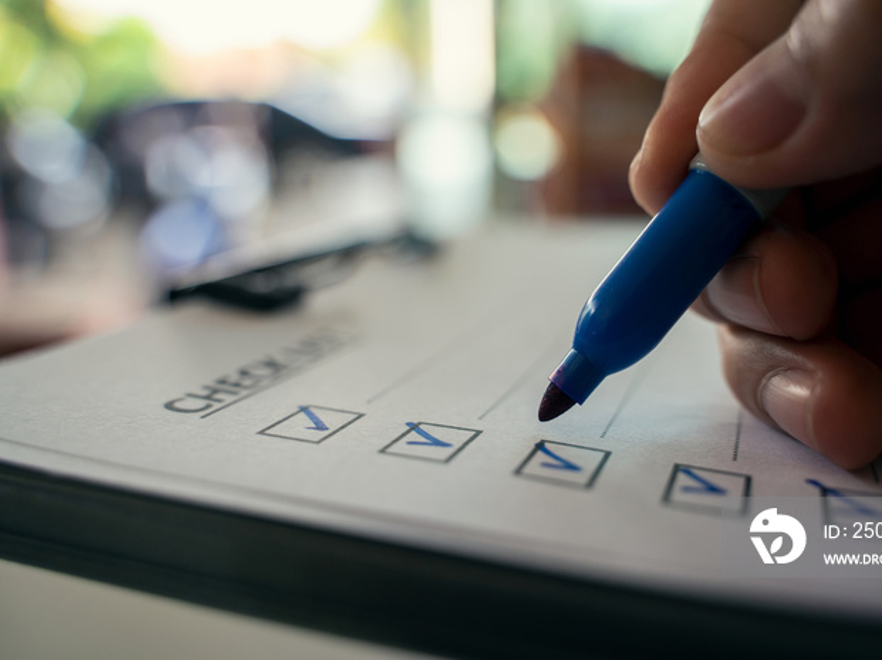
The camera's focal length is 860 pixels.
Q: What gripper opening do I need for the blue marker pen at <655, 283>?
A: 1.1 centimetres
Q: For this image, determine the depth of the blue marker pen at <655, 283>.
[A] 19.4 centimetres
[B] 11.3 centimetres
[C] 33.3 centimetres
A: B
